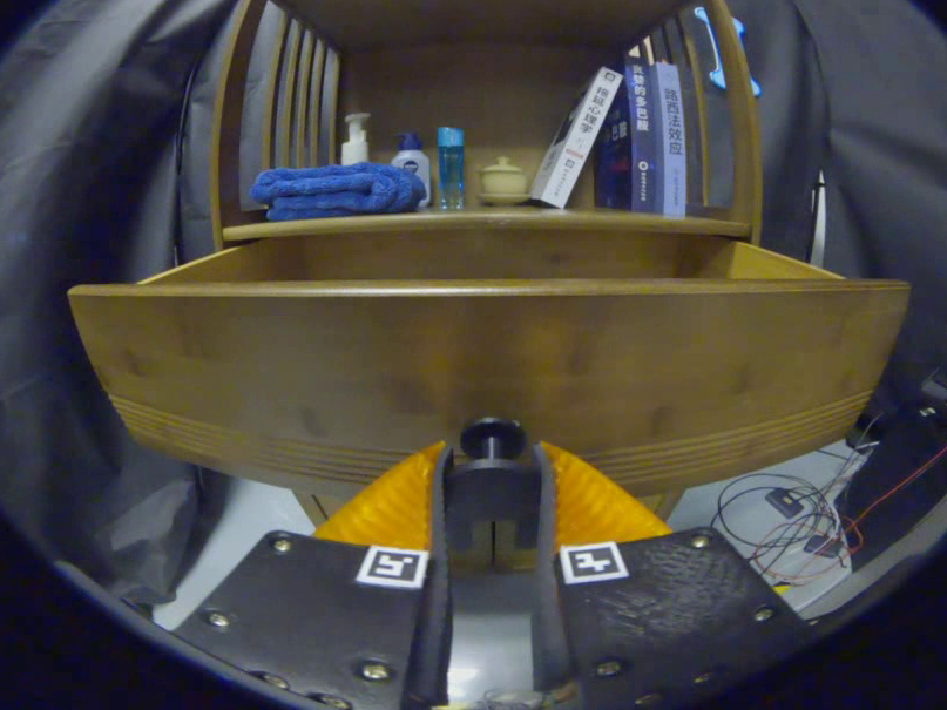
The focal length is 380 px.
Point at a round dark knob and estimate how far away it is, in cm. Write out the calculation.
Location: (502, 432)
Opposite edges: (460, 438), (525, 438)
Size in pixels = 525 - 460 = 65 px
Physical size ≈ 2.7 cm
Distance from the camera = focal length * physical size / size in pixels = 380 * 2.7 / 65 = 15.8 cm
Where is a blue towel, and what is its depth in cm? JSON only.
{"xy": [340, 189], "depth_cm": 35.5}
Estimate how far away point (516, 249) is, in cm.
45.0
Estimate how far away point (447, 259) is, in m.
0.454
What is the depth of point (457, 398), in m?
0.155
